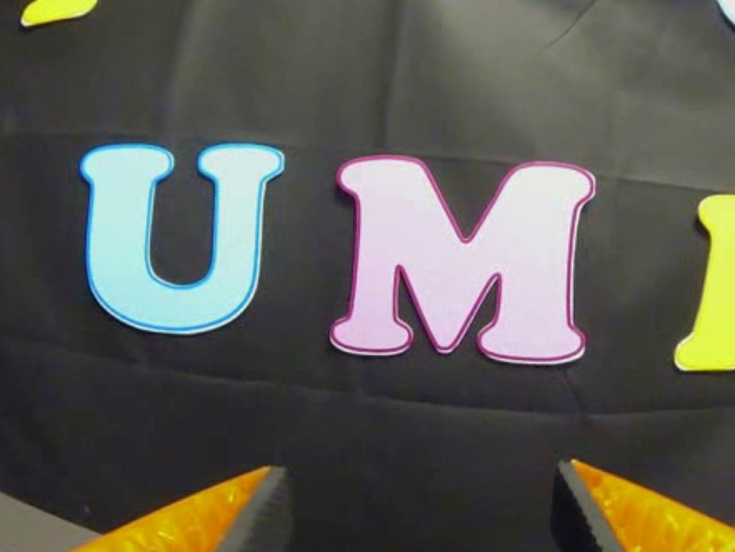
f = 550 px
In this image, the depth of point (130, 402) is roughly 62.4 cm.
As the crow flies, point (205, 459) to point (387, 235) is 38.2 cm.
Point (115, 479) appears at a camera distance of 63.8 cm.
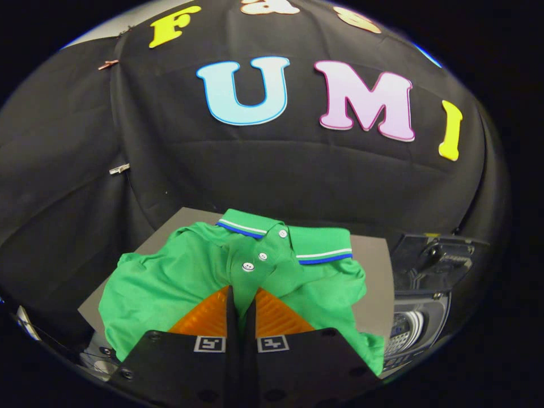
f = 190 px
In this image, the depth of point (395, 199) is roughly 75.1 cm.
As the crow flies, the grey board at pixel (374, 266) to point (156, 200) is 128.5 cm.
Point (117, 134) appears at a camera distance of 80.9 cm.
